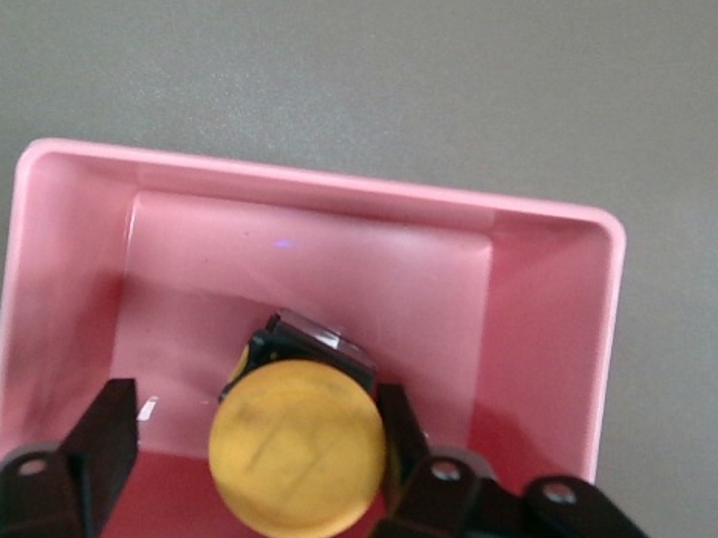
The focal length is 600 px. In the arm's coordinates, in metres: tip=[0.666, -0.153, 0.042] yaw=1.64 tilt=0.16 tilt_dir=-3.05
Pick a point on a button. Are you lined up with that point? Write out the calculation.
Button: pixel (296, 446)
Spot straight below the gripper: (260, 411)
Gap right in the picture ≈ 0.009 m
Gap up in the picture ≈ 0.004 m
Picture right, in the arm's axes = (cos(yaw), sin(yaw)) = (cos(1.64), sin(1.64)) = (-0.069, 0.998)
Picture up, in the arm's axes = (-sin(yaw), cos(yaw)) = (-0.998, -0.069)
Move = gap right · picture right + gap up · picture up = 0.009 · (-0.069, 0.998) + 0.004 · (-0.998, -0.069) = (-0.005, 0.009) m
New position = tip + move = (0.666, -0.153) + (-0.005, 0.009) = (0.661, -0.144) m
Length of the move = √((-0.005)² + 0.009²) = 0.010 m
Lined up (within 0.02 m)? 0.010 < 0.02, so yes
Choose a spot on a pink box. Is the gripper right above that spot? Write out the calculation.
Pink box: pixel (311, 184)
Spot straight below the gripper: (260, 411)
Gap right in the picture ≈ 0.014 m
Gap up in the picture ≈ 0.061 m
Picture right, in the arm's axes = (cos(yaw), sin(yaw)) = (cos(1.64), sin(1.64)) = (-0.069, 0.998)
Picture up, in the arm's axes = (-sin(yaw), cos(yaw)) = (-0.998, -0.069)
Move = gap right · picture right + gap up · picture up = 0.014 · (-0.069, 0.998) + 0.061 · (-0.998, -0.069) = (-0.062, 0.010) m
New position = tip + move = (0.666, -0.153) + (-0.062, 0.010) = (0.604, -0.143) m
Length of the move = √((-0.062)² + 0.010²) = 0.063 m
Lined up (within 0.02 m)? 0.063 ≥ 0.02, so no
